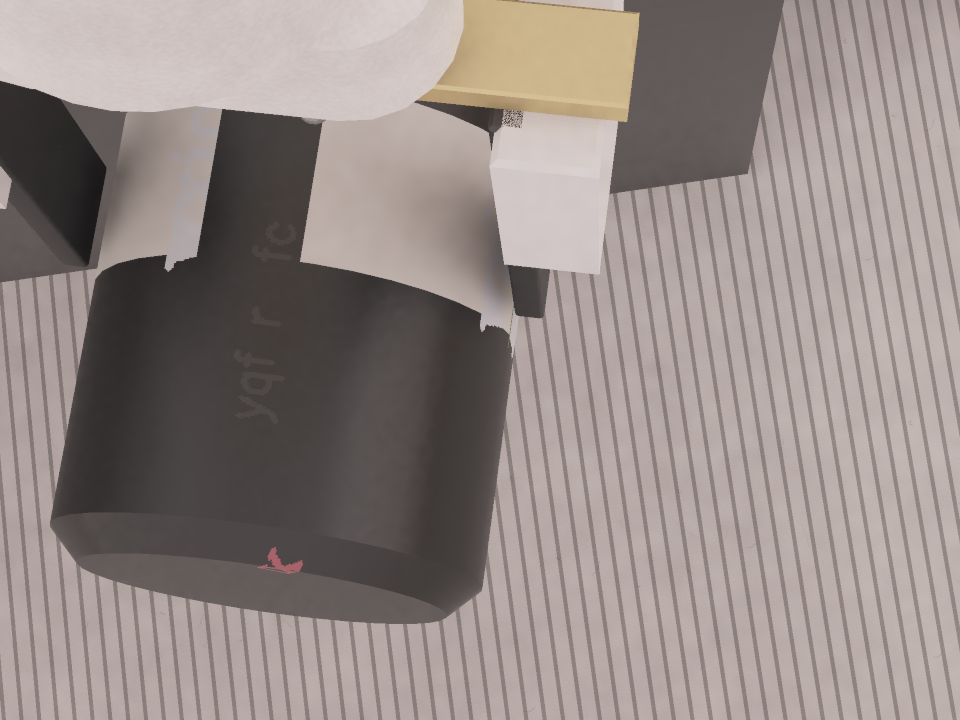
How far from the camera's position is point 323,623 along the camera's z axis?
1295mm

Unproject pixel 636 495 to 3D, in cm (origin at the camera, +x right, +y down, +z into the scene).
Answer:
(9.9, 8.5, 129.5)

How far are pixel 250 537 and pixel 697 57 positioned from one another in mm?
770

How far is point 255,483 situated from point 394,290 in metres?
0.043

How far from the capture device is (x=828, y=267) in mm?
1312

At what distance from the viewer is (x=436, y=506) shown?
363 millimetres

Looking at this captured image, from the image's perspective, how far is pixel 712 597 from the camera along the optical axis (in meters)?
1.281

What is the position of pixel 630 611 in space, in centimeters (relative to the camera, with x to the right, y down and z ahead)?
(9.4, 15.7, 128.3)

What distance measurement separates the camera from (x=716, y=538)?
50.66 inches

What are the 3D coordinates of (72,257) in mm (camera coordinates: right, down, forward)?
(-76, -19, 386)

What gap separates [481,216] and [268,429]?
2.31 inches

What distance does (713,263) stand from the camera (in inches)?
51.87

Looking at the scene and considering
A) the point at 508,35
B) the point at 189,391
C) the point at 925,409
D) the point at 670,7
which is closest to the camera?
the point at 508,35

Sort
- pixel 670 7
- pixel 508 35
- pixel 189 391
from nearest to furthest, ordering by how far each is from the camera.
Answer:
pixel 508 35 → pixel 189 391 → pixel 670 7

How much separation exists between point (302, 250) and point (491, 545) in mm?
948

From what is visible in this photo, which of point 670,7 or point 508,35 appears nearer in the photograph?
point 508,35

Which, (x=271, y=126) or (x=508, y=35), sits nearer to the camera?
(x=508, y=35)

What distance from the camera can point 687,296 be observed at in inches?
51.77

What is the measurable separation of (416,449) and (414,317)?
23mm

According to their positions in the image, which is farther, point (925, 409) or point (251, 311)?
point (925, 409)

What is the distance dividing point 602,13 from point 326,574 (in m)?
0.116

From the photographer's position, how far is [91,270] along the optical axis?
1.347m

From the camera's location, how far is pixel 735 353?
130.6cm
